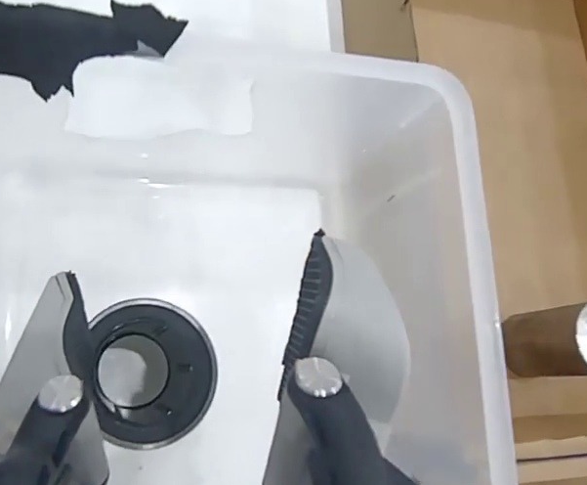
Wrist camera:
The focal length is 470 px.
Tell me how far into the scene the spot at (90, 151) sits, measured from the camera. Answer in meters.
It's roughly 0.212 m from the lens.
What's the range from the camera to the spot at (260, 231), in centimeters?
It's 25.6 cm away.
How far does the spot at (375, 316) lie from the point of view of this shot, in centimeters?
Depth: 10.4 cm.
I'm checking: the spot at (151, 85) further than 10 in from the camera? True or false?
false
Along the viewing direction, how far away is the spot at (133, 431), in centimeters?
Close to 14.5 cm.
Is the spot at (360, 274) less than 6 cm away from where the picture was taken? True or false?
false
